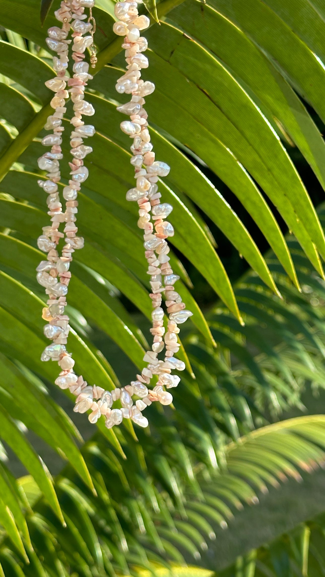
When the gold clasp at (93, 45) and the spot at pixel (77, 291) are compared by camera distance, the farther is the spot at pixel (77, 291).
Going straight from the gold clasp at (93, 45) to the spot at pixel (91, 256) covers 18.9 cm.
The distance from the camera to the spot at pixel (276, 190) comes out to 60.4 cm.
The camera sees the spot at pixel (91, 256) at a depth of 68.7 cm.
